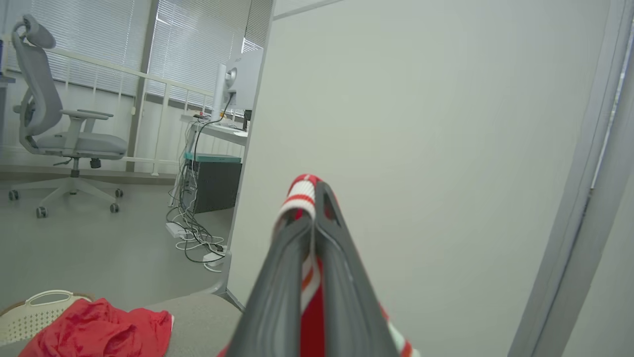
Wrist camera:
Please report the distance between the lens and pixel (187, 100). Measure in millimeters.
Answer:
2455mm
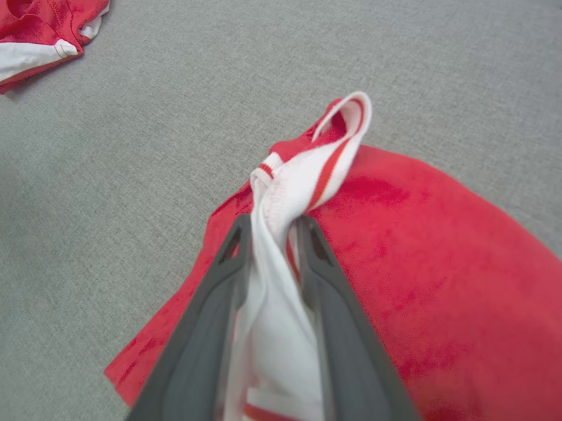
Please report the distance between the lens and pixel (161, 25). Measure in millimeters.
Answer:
268mm
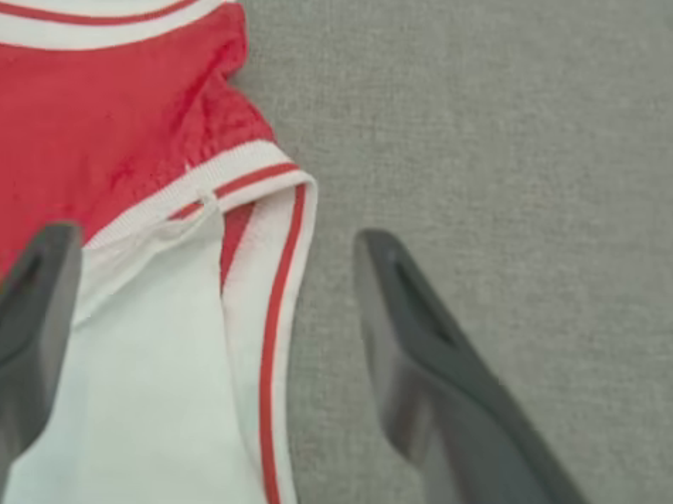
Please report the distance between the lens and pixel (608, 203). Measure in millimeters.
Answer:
240mm
